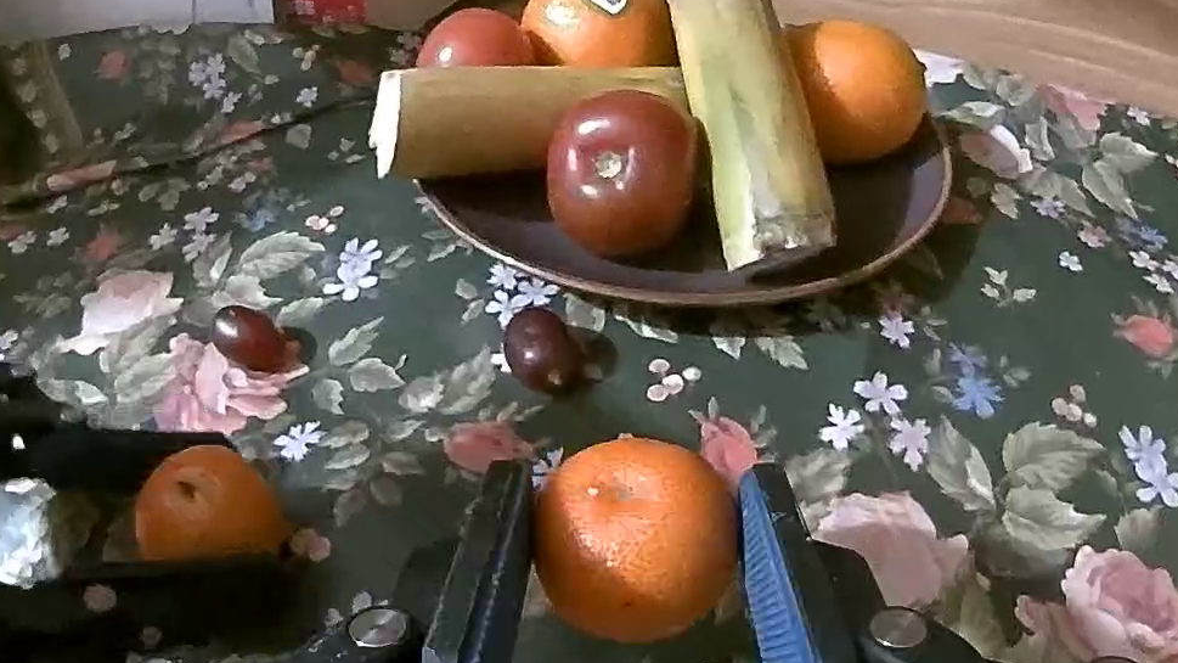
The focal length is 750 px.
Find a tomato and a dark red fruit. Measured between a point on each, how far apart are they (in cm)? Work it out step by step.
Tomato: pixel (620, 149), depth ≈ 20.5 cm
Dark red fruit: pixel (539, 347), depth ≈ 20.3 cm
Gap across the image ≈ 5.9 cm
Depth gap = 20.5 − 20.3 = 0.2 cm
Straight-line distance = √(gap across the image² + depth gap²) = √(5.9² + 0.2²) = 5.9 cm
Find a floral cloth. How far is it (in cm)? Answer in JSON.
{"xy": [1106, 419], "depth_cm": 19.0}
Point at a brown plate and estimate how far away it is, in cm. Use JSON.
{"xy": [890, 204], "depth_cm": 24.5}
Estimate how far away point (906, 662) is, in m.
0.07
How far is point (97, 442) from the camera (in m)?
0.15
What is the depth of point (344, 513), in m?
0.18
